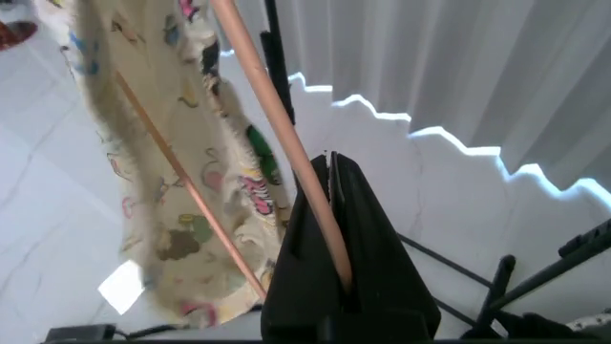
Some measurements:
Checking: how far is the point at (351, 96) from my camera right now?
60.2 inches.
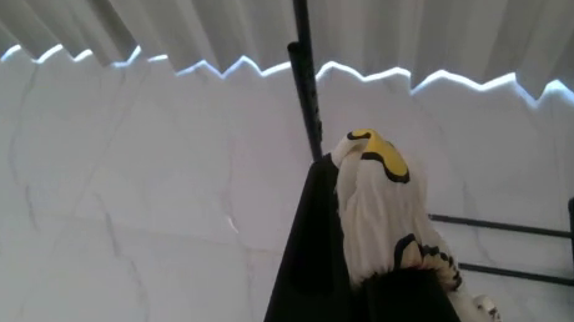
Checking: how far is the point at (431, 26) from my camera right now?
50.4 inches.
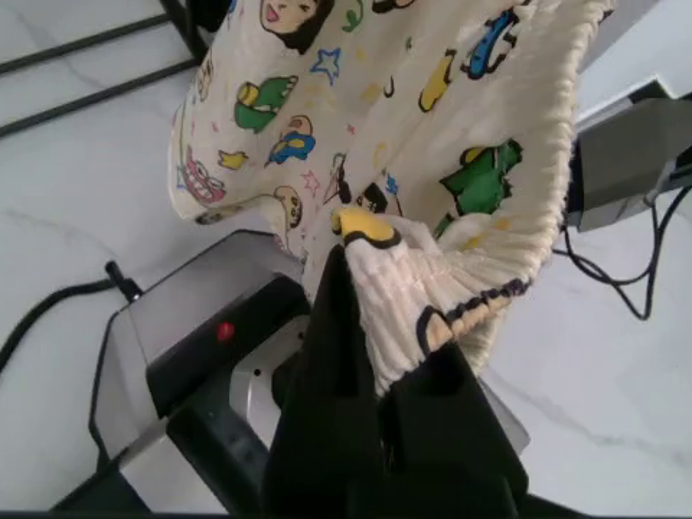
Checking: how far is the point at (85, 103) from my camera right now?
39.5 inches.
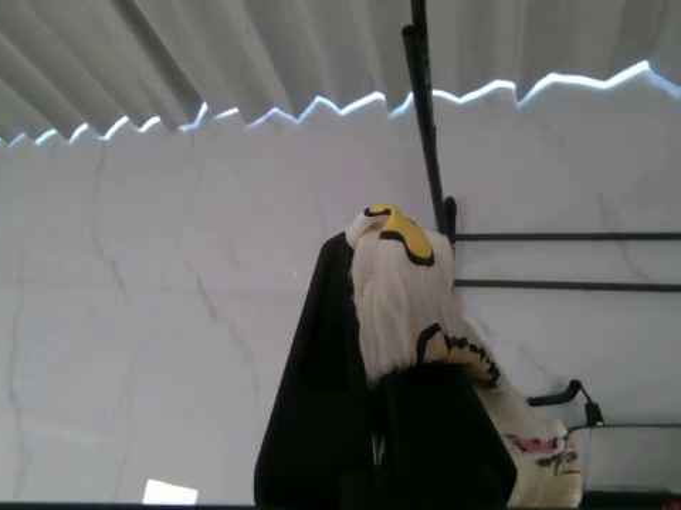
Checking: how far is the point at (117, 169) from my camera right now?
70.8 inches.
